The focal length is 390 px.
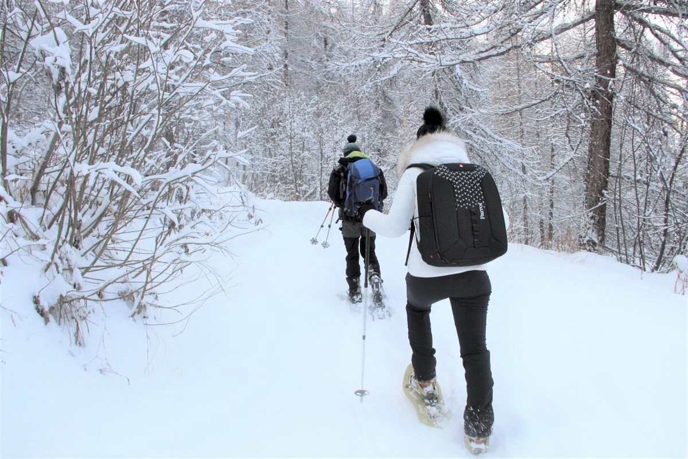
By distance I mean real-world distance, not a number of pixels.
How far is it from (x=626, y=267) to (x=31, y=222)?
6.77m

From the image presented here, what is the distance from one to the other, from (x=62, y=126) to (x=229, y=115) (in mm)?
9731

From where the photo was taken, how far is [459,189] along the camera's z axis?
2.20 meters

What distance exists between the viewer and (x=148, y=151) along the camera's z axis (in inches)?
113

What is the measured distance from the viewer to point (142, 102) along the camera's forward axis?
3.02 meters

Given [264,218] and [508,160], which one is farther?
[508,160]

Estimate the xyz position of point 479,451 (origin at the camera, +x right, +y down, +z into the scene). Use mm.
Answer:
(787, 1289, 2236)

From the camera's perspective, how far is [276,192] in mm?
12750

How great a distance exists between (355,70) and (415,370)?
11457mm

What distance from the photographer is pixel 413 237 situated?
8.25 feet

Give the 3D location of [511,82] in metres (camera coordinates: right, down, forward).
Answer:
(9.45, -8.29, 21.72)

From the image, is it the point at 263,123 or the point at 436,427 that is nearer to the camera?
the point at 436,427

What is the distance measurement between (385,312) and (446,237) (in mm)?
2310

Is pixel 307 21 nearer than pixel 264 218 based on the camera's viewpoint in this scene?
No

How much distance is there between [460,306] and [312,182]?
11.8 m

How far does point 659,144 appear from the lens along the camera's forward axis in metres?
5.95

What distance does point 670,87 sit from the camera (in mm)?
6152

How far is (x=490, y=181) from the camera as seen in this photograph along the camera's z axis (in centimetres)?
229

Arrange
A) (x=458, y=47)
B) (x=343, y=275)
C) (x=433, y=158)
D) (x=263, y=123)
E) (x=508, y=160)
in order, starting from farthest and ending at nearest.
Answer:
(x=263, y=123) > (x=508, y=160) > (x=458, y=47) > (x=343, y=275) > (x=433, y=158)

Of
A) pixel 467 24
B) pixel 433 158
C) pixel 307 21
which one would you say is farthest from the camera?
pixel 307 21

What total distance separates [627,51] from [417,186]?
24.4 feet

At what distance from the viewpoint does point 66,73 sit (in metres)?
2.27

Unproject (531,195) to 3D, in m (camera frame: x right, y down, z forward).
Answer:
(5.90, -1.08, 12.15)
